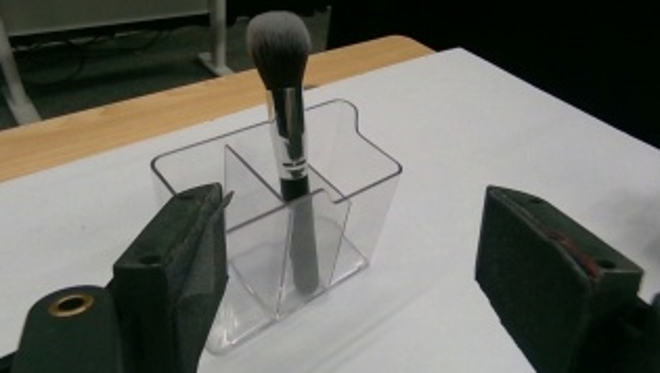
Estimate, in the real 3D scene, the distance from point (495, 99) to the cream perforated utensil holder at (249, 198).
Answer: not found
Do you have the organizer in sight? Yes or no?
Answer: yes
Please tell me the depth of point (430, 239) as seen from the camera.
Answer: 35.2 cm
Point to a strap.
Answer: not found
